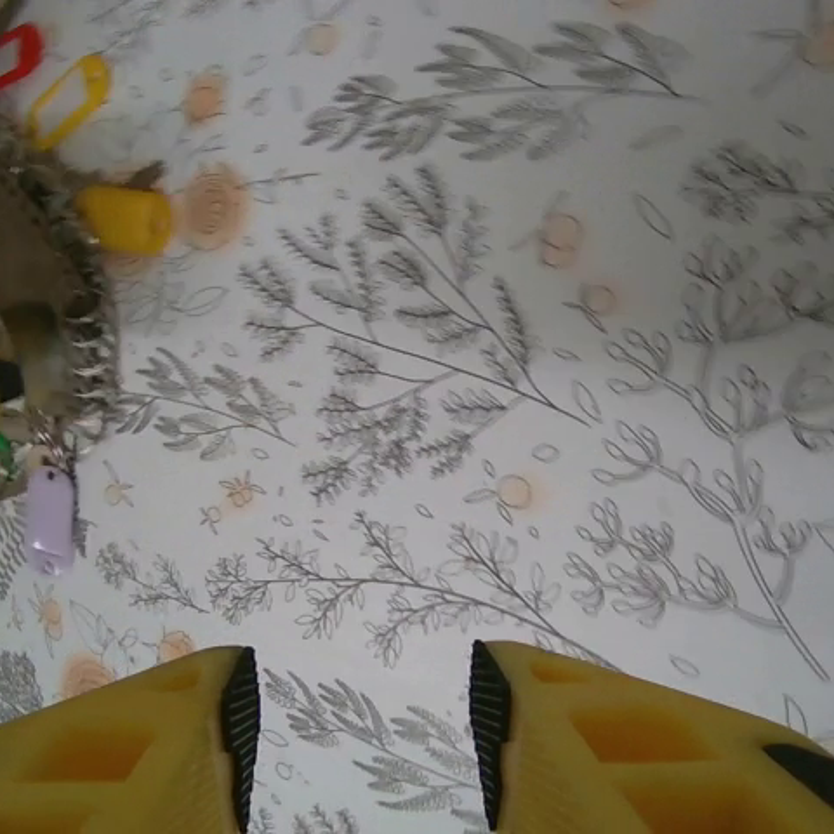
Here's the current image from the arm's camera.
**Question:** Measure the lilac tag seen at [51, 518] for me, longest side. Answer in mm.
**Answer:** Looks like 47 mm.

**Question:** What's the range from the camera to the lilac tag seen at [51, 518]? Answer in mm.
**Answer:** Roughly 279 mm from the viewpoint.

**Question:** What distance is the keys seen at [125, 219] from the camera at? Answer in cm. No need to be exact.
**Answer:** I'd estimate 25 cm.

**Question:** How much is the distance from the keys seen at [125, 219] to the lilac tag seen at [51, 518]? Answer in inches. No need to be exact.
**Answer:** I'd say 5 in.

